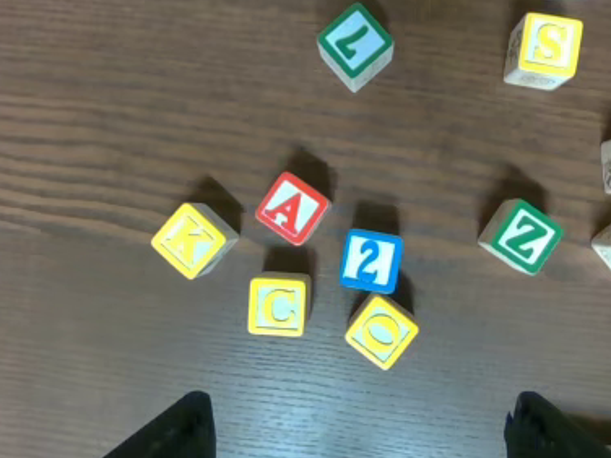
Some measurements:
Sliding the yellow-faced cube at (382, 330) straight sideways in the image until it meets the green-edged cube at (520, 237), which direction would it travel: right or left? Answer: right
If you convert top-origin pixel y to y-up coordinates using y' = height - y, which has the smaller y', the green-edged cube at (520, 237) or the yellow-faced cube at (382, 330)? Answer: the yellow-faced cube
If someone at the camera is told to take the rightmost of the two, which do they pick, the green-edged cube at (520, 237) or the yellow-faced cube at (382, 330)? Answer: the green-edged cube
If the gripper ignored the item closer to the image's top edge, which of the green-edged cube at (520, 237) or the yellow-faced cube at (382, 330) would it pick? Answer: the yellow-faced cube
